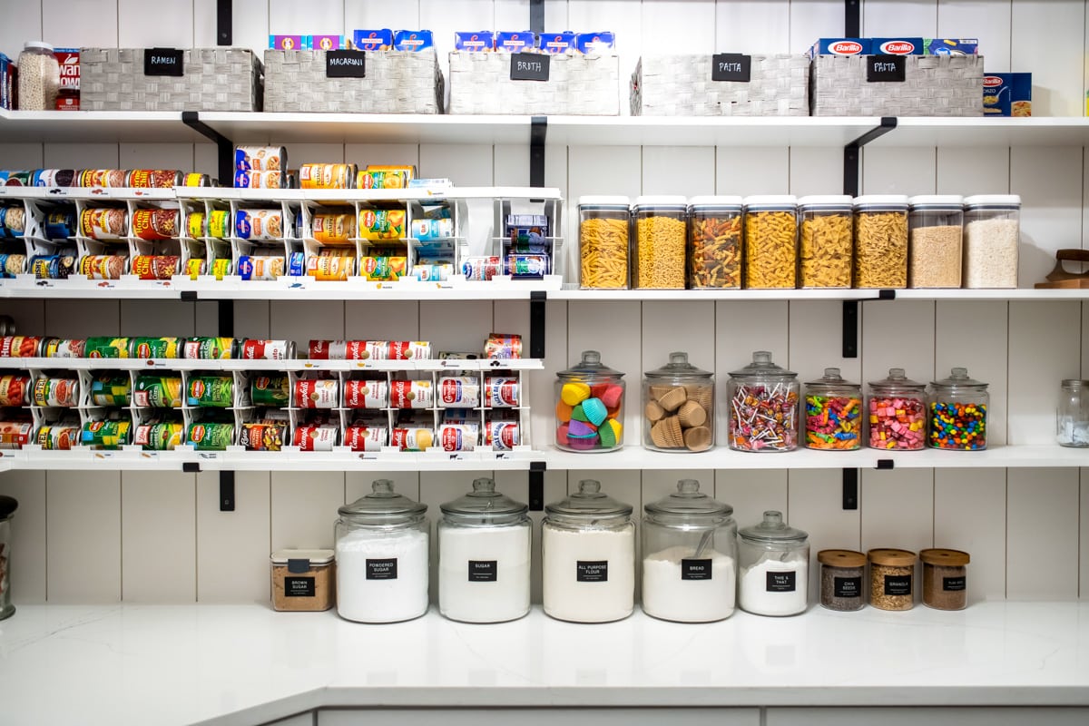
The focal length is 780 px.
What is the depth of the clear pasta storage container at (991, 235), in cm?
196.6
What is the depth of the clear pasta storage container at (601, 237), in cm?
197.1
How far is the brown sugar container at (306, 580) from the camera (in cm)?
208.0
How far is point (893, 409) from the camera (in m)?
2.080
